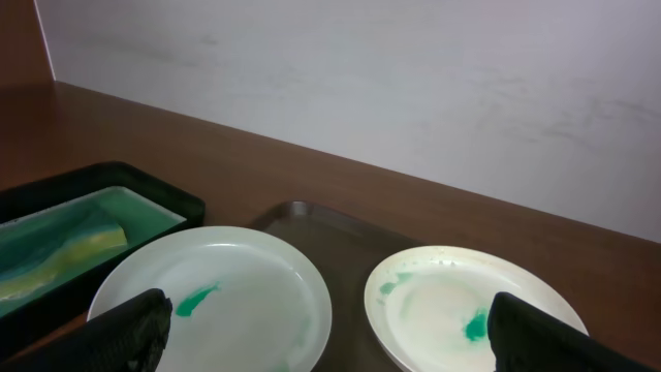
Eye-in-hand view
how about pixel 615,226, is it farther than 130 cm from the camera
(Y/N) N
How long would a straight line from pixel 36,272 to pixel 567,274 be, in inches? It comes to 22.7 in.
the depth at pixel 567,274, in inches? Roughly 16.6 in.
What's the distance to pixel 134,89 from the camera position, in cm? 81.9 cm or so.
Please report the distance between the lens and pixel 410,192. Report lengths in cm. Pixel 410,192 sits about 57.4 cm away.
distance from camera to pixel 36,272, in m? About 0.291 m from the camera.
